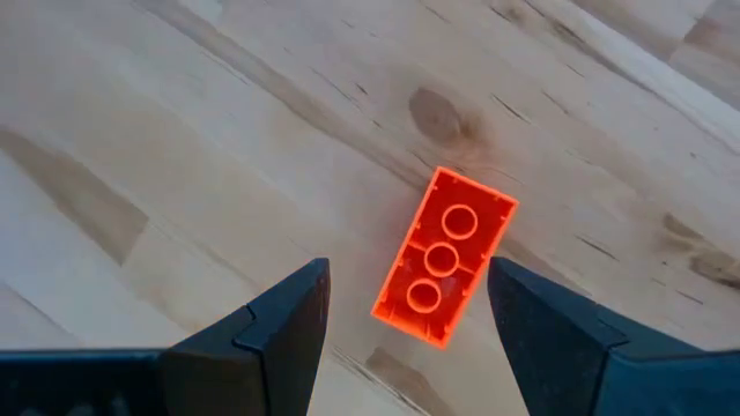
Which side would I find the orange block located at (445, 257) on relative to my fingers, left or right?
Right
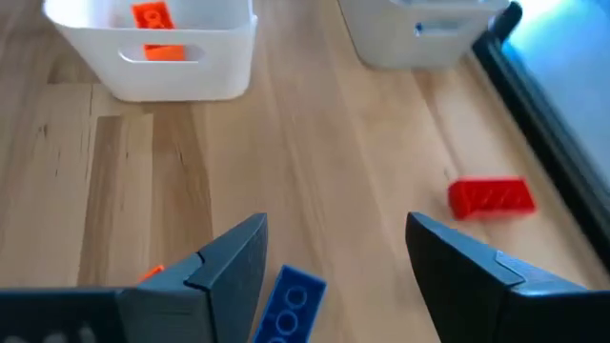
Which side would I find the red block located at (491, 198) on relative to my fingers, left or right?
Right
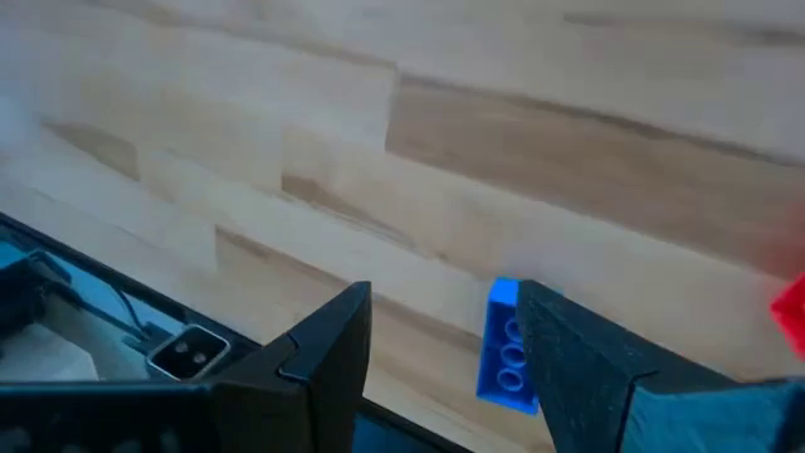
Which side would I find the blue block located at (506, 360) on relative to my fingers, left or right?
Right
